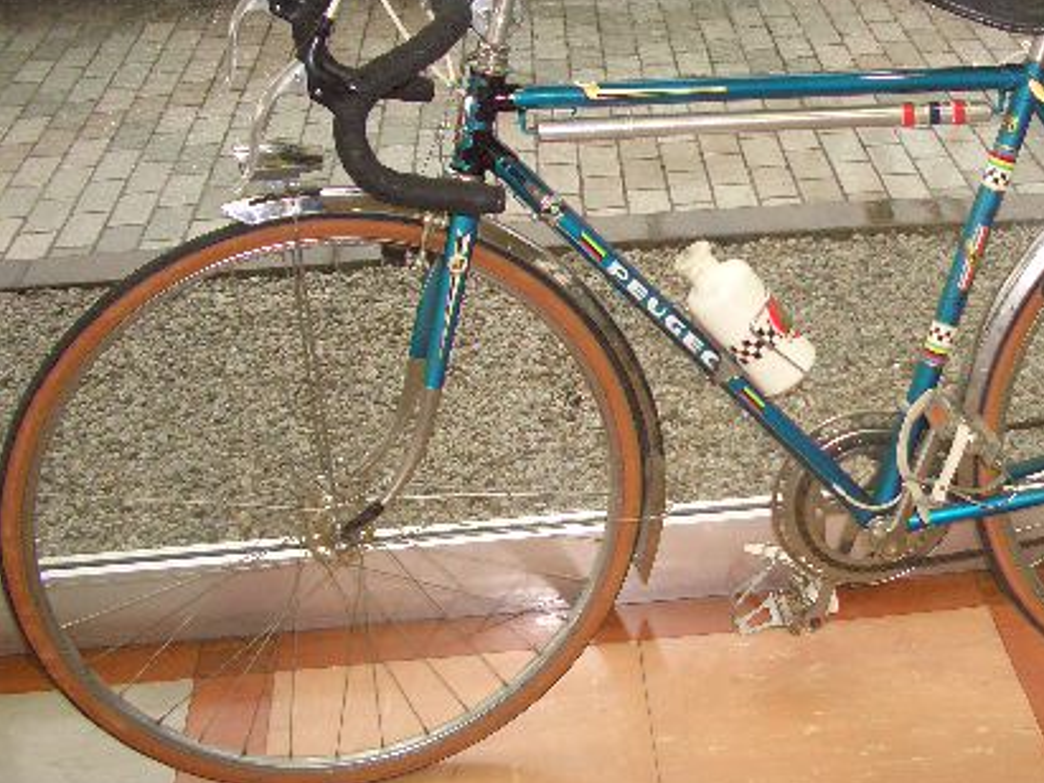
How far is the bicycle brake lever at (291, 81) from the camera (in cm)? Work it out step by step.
Edge pixels: (290, 62), (290, 179)
Physical span: about 10.1 cm
Apparent span = 179 - 62 = 117 px
Focal length: about 1640 px
Distance = focal length * physical span / apparent span = 1640 * 10.1 / 117 = 141.6 cm
